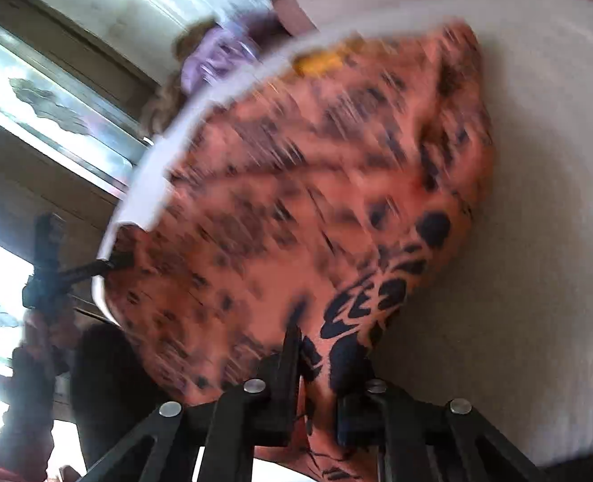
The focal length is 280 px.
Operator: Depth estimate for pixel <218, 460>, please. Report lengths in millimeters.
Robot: 46
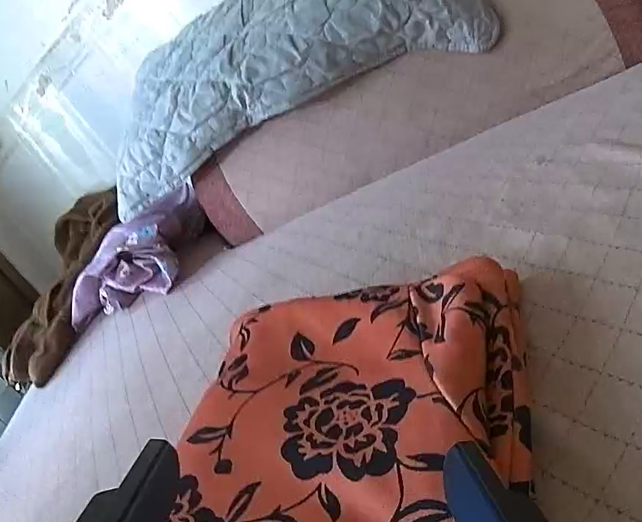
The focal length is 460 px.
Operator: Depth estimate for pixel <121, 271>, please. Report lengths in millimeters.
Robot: 708
